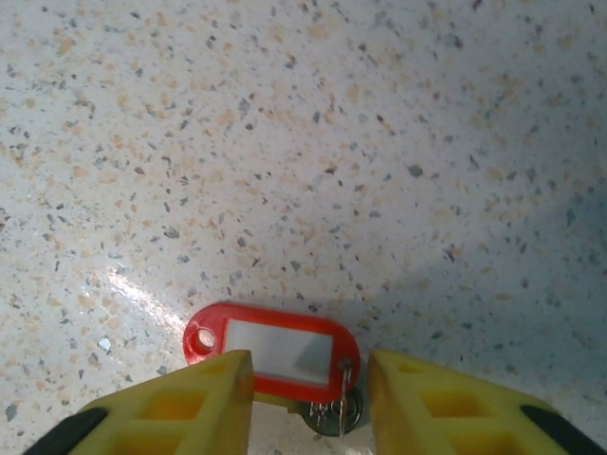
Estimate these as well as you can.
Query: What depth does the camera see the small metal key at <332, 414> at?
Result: The camera is 0.100 metres from the small metal key at <332, 414>.
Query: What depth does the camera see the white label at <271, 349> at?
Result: The camera is 0.103 metres from the white label at <271, 349>.
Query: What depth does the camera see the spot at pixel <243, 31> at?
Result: The camera is 0.105 metres from the spot at pixel <243, 31>.
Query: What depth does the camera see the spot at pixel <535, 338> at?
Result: The camera is 0.097 metres from the spot at pixel <535, 338>.
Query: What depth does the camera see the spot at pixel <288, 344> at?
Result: The camera is 0.102 metres from the spot at pixel <288, 344>.
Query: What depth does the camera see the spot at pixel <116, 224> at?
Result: The camera is 0.107 metres from the spot at pixel <116, 224>.
